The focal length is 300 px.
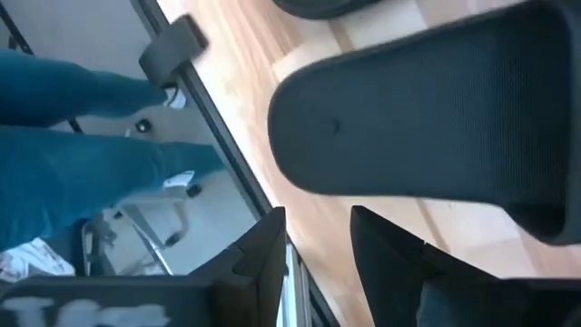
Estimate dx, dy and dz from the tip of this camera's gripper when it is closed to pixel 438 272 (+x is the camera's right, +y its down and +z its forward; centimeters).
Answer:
(1.9, 0.3, -4.9)

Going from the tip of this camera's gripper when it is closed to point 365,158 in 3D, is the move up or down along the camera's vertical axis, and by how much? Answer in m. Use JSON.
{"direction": "up", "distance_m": 0.022}

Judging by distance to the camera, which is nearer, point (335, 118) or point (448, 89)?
point (448, 89)

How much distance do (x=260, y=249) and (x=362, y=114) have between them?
0.322ft

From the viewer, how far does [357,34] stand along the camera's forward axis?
0.163m

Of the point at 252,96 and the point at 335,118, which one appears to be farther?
the point at 252,96

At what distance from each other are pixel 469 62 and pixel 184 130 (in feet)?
4.148

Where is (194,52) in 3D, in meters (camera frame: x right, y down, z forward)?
(-0.065, -0.076, 0.198)

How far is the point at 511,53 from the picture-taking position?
4.57 inches

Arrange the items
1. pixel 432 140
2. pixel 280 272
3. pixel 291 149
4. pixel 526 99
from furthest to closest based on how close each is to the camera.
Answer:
pixel 291 149
pixel 432 140
pixel 526 99
pixel 280 272

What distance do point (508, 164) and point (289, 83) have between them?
0.356 ft

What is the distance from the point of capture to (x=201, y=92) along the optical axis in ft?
0.694

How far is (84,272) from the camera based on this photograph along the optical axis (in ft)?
3.315

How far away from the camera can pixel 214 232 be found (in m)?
1.456

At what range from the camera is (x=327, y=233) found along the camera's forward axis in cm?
21.4

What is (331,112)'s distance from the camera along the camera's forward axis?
0.151 meters

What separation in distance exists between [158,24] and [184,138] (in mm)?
1138

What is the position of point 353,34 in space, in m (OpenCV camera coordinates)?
(0.034, -0.073, 0.163)

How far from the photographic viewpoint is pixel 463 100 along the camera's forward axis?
0.129 metres

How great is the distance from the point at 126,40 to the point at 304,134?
4.806ft

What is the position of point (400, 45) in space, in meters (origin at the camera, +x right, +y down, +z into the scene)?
(0.049, -0.054, 0.132)

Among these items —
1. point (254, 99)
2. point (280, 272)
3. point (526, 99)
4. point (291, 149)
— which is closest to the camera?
point (280, 272)

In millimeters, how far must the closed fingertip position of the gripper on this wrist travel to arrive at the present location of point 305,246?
124

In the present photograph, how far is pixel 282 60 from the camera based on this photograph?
0.183 meters

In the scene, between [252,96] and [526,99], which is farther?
[252,96]

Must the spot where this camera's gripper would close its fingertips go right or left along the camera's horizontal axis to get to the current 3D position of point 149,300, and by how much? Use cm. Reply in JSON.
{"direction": "left", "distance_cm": 2.8}

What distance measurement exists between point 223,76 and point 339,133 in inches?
3.84
